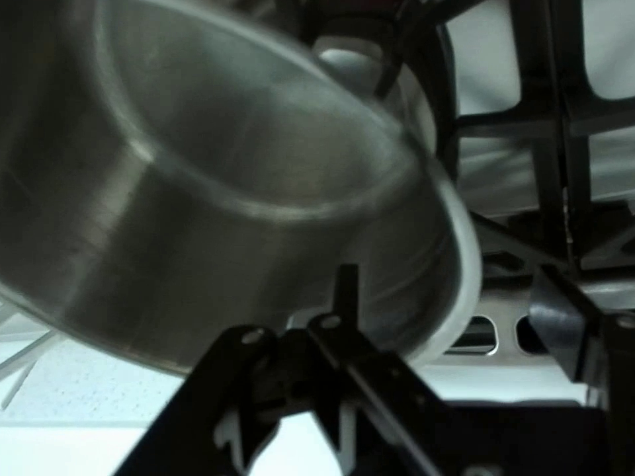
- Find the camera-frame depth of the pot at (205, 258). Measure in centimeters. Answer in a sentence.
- The estimated depth of the pot at (205, 258) from the camera is 24.3cm.
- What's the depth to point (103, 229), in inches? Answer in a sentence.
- Point (103, 229) has a depth from the camera of 8.8in.
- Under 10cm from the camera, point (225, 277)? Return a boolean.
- false
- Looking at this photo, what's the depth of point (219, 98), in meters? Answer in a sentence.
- From the lens, point (219, 98) is about 0.227m away.
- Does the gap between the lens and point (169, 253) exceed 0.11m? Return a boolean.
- true
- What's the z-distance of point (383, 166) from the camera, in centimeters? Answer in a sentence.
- Point (383, 166) sits 22.2cm from the camera.
